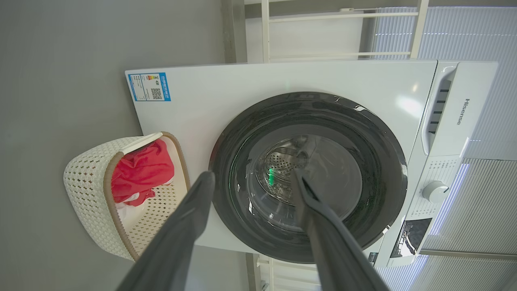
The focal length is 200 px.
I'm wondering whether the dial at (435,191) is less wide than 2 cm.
No
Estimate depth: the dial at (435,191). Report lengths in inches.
17.0 in
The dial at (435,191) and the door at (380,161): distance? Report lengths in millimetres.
162 mm
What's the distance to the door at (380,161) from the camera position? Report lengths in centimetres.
40.7 cm
